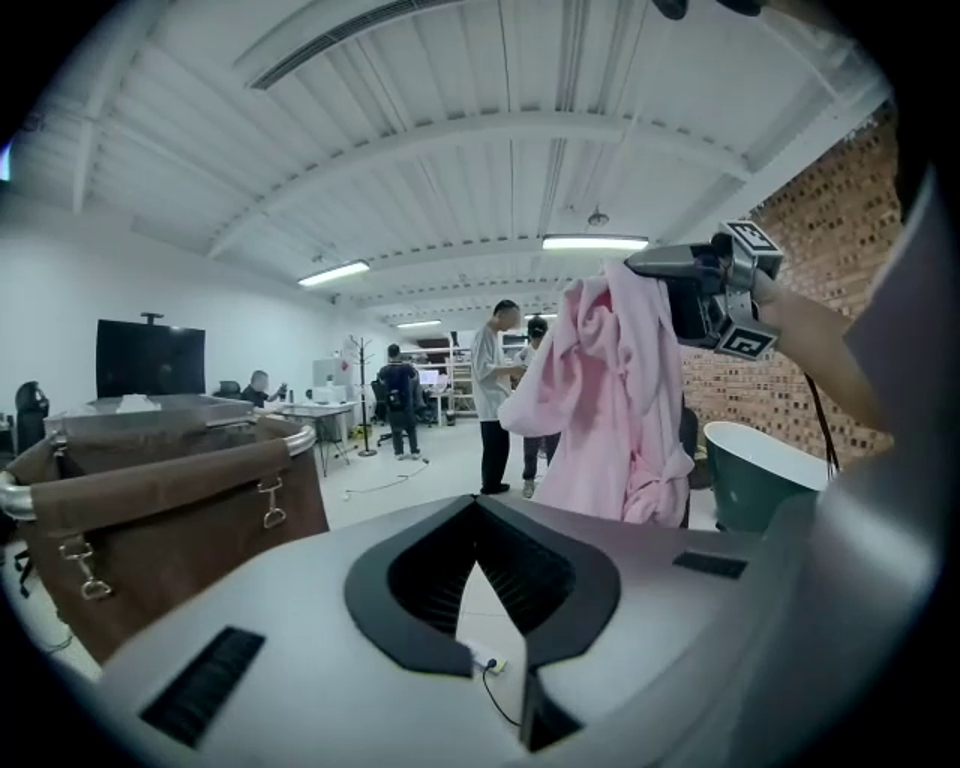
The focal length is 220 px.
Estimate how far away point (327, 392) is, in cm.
302.3
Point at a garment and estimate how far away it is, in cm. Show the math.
Position in the image: (491, 390)
Opposite edges: (485, 324), (494, 420)
Span in the image = sqrt((494 - 485)**2 + (420 - 324)**2) = 96 px
Real span ~ 75.0 cm
Depth = focal length * real span / span in the image = 220 * 75.0 / 96 = 171.9 cm
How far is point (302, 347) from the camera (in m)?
3.358
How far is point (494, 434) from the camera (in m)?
1.756
